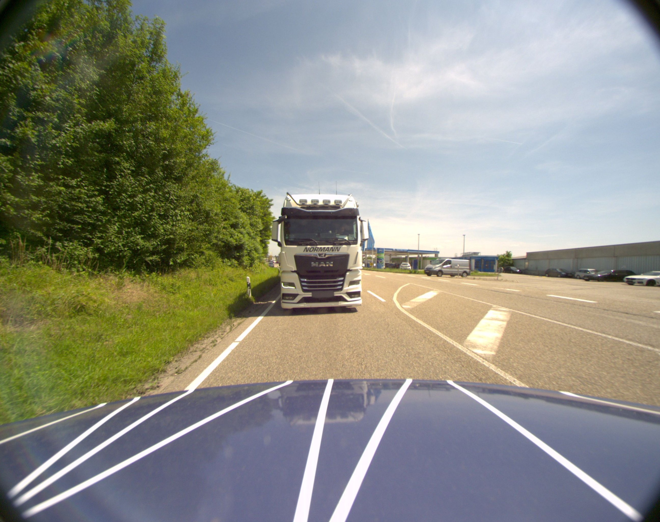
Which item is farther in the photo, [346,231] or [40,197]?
[346,231]

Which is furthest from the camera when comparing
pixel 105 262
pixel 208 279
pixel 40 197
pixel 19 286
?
pixel 208 279

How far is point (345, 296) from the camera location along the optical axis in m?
7.84

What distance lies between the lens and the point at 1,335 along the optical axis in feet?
12.8

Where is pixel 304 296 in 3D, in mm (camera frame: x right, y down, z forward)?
(-749, 920, 6528)

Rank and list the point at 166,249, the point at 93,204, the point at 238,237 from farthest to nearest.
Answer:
the point at 238,237 → the point at 166,249 → the point at 93,204

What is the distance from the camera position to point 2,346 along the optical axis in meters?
3.59

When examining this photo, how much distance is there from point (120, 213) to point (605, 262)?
50.2 metres

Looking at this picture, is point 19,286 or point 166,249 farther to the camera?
point 166,249

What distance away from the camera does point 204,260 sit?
1390 centimetres

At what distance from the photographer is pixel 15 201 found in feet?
17.2

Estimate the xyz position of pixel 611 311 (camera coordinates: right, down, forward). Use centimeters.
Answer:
(788, 133, 651)

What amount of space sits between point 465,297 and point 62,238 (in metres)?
13.4

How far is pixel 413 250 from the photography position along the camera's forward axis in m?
64.2

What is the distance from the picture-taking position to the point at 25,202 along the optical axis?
520 cm

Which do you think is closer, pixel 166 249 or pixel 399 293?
pixel 166 249

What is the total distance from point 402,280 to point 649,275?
83.7ft

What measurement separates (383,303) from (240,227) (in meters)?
15.6

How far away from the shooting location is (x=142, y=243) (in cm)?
841

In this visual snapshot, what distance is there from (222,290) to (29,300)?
7.83 metres

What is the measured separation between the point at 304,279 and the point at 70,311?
16.7 ft

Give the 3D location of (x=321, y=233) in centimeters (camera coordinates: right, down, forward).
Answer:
(-32, -98, 762)

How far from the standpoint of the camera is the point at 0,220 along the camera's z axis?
4.87 meters
